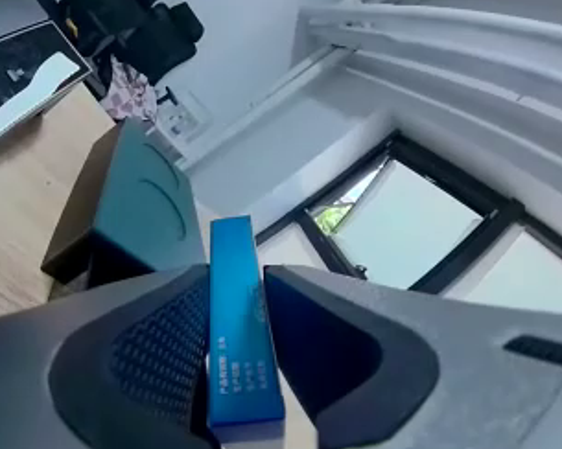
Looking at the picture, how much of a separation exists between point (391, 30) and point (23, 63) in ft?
6.74

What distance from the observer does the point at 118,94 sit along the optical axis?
1392mm

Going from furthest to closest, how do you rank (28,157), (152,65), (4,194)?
(152,65)
(28,157)
(4,194)

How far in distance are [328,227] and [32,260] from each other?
1.98 m

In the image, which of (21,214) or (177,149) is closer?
(21,214)

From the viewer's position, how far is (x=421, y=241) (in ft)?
5.49

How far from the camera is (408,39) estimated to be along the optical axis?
134.1 cm

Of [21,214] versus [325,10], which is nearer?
[21,214]

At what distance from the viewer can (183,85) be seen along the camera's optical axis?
204.9 centimetres

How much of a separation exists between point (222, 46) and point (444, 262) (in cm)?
220.4

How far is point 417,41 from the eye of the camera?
1283 millimetres

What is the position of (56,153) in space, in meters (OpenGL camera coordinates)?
(-0.268, 0.068, -0.263)

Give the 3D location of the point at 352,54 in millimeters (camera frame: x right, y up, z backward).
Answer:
(637, 1350, -1972)

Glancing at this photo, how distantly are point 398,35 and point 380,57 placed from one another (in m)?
0.34

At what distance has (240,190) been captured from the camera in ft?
6.39

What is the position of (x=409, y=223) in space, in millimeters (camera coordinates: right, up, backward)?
(812, -22, -1755)

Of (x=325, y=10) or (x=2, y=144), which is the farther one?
(x=325, y=10)

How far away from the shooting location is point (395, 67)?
168.0 cm

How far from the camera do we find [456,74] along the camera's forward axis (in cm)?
128.5

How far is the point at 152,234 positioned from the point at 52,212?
0.10 metres

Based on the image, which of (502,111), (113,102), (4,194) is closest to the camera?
(4,194)

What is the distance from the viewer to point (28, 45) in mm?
157

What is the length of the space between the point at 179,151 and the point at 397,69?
1.75m
